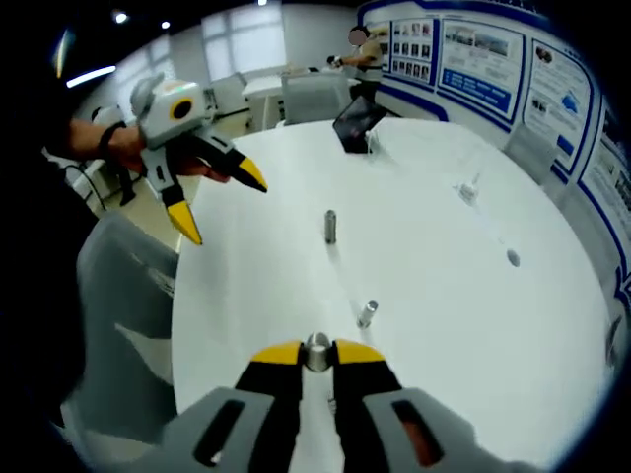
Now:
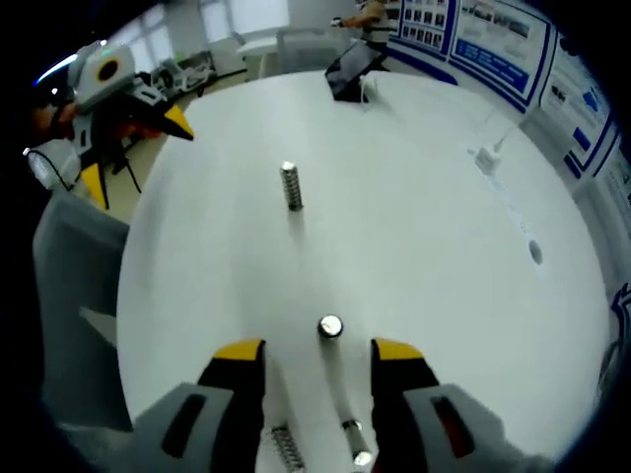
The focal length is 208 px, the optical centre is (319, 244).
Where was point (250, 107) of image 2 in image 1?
[276, 157]
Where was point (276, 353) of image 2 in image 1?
[328, 339]
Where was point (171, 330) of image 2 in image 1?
[235, 333]
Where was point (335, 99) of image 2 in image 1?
[346, 151]
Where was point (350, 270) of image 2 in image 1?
[373, 281]
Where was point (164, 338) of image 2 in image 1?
[228, 341]
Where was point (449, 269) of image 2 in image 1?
[440, 277]
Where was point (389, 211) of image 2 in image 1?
[395, 241]
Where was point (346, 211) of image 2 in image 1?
[366, 242]
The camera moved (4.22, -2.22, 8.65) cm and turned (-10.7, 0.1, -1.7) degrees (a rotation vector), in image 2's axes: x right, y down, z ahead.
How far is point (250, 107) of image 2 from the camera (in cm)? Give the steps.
Same point in image 1: (276, 157)
Lens distortion: too large to triangulate
Estimated depth ≈ 35.4 cm
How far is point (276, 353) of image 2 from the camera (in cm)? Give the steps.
Same point in image 1: (328, 339)
Lens distortion: too large to triangulate
Estimated depth ≈ 15.1 cm
